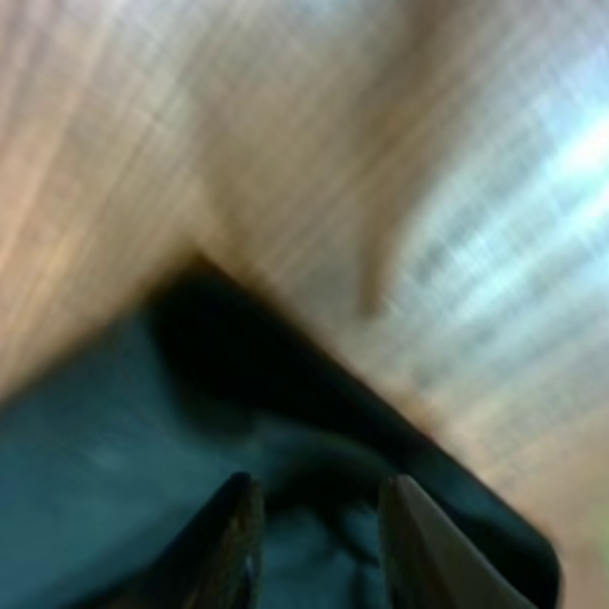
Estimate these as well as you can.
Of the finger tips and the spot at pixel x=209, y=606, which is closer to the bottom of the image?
The spot at pixel x=209, y=606.
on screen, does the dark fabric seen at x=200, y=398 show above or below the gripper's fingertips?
Above.
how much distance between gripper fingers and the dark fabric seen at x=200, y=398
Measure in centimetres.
4.4 cm.
